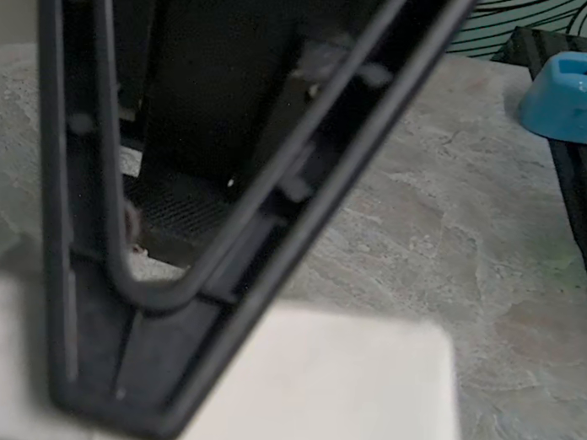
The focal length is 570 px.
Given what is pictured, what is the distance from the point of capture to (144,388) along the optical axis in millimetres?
60

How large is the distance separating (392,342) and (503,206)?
405 mm

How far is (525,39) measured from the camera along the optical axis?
645 mm

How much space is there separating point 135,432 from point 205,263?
0.019 m

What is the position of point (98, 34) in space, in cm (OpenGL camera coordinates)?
(-2.4, 2.2, -6.9)

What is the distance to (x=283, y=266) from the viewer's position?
6.7cm

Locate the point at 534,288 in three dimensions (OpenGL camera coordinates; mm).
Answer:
(137, -41, -410)

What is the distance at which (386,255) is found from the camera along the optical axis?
40.1cm

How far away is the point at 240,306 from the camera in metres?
0.064

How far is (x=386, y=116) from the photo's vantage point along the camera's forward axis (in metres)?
0.075

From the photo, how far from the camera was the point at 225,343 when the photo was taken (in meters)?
0.063

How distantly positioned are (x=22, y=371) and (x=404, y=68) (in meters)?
0.056

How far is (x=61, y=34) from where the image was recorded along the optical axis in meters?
0.068

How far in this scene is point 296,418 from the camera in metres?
0.068

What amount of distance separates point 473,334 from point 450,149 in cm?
16.7

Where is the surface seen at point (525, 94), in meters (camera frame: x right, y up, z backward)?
(0.170, 0.091, -0.542)
